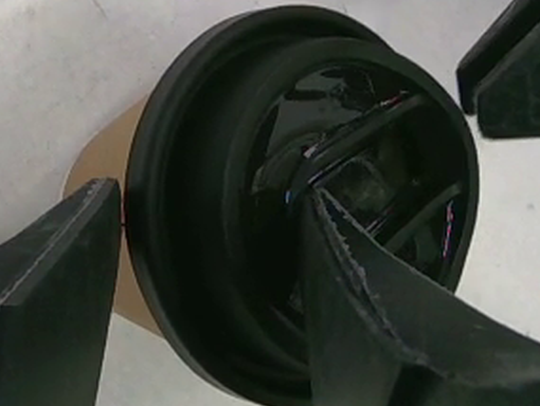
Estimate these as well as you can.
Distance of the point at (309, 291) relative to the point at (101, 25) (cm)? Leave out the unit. 15
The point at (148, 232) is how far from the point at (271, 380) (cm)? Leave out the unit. 4
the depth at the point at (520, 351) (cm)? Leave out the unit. 7
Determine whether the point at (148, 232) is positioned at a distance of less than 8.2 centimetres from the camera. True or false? false
